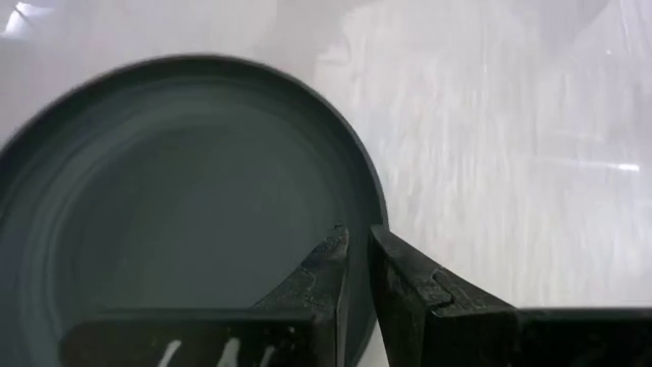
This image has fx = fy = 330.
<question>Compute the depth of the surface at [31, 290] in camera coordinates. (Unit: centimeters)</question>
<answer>14.6 centimeters from the camera.</answer>
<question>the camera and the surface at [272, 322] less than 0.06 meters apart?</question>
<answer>yes</answer>
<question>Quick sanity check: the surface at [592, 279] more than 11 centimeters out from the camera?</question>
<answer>yes</answer>
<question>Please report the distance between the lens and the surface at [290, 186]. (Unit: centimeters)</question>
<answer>16.4 centimeters.</answer>
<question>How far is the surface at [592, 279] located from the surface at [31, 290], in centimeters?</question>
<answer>Estimated: 26.2 centimeters.</answer>
